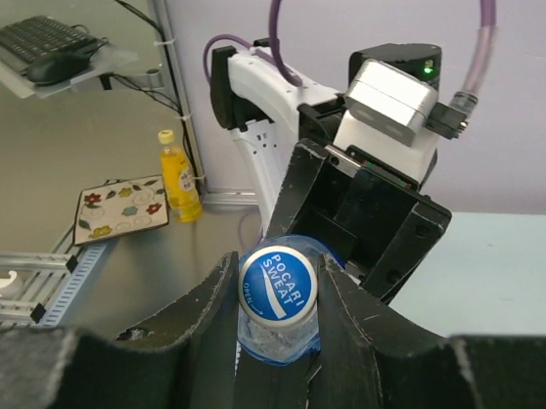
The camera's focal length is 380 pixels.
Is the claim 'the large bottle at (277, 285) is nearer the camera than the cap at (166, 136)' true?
yes

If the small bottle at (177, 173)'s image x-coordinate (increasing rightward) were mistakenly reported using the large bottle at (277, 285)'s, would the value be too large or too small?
too large

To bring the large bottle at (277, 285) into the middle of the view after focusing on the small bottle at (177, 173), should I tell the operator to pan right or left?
right

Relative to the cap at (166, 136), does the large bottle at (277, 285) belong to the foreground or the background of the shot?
the foreground

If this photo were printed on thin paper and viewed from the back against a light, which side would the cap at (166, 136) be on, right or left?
right

